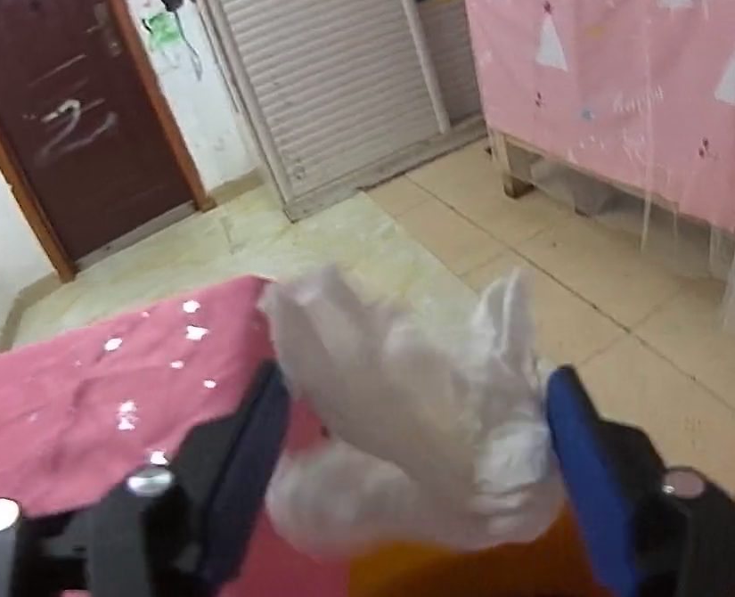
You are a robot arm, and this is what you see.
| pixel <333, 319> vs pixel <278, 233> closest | pixel <333, 319> |
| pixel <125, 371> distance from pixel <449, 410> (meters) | 0.255 |
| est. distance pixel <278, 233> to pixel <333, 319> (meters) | 2.056 |
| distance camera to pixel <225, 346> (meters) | 0.297 |
